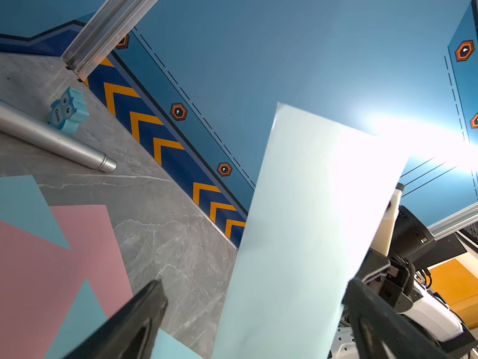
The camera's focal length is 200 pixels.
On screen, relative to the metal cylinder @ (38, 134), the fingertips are lower.
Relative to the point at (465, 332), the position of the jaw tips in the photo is higher.
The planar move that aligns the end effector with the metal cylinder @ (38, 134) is 309 mm left and 10 mm up.
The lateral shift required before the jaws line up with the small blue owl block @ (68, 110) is 295 mm left.
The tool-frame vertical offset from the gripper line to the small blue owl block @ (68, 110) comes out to 32 mm up.
